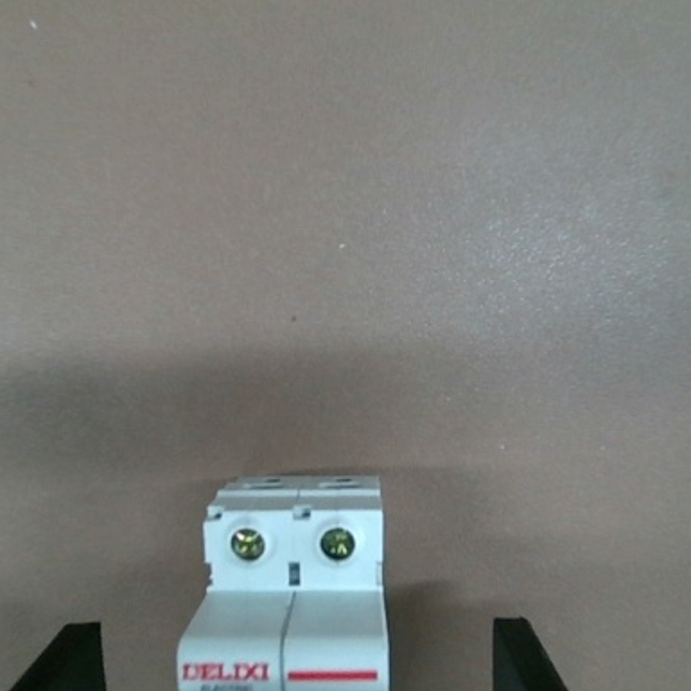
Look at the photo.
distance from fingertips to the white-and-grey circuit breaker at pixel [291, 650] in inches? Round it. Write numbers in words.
two inches

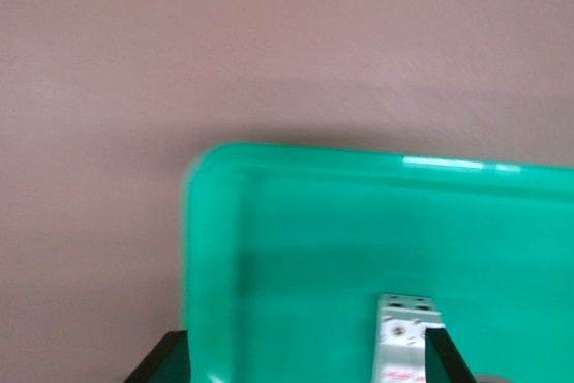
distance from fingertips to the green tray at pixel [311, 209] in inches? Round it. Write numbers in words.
five inches

